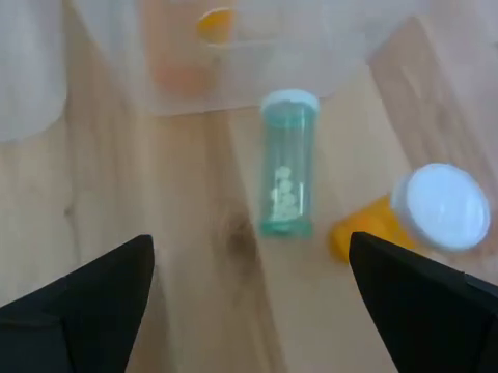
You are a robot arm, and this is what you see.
Suppose the gripper picks items starting from the bottom of the frame and working up. Which of the small bottle @ <291, 107> or the white cap @ <440, 206> does it pick second?
the small bottle

Is `depth(the small bottle @ <291, 107>) - depth(the white cap @ <440, 206>)` negative or positive?
positive

Suppose I rotate this shot 90° counterclockwise to make it portrait. Will the white cap @ <440, 206> sit lower or higher in the frame than the small bottle @ <291, 107>?
higher

If the small bottle @ <291, 107> is pushed straight away from the white cap @ <440, 206>, which way does the small bottle @ <291, 107> slide in the image, left or right?
left

If they were matching objects, which would take up fewer pixels in this wrist-camera shot, the small bottle @ <291, 107> or the white cap @ <440, 206>?
the small bottle

